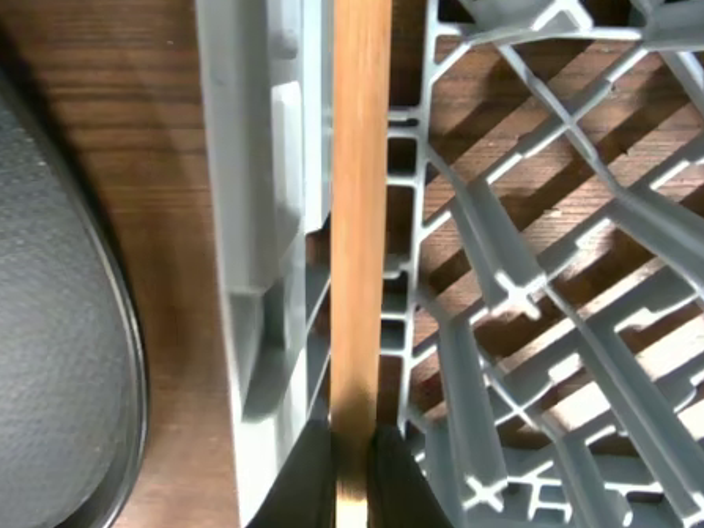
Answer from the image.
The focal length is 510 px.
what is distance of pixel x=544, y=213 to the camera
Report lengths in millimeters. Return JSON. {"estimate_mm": 192}
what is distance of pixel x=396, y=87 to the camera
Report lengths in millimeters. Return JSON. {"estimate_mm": 176}
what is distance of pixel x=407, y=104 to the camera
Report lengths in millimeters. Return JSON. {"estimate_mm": 177}
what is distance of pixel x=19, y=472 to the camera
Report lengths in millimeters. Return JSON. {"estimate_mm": 264}
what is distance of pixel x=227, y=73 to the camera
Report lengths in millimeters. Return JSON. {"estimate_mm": 85}
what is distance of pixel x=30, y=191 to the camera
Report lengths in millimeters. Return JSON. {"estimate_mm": 202}
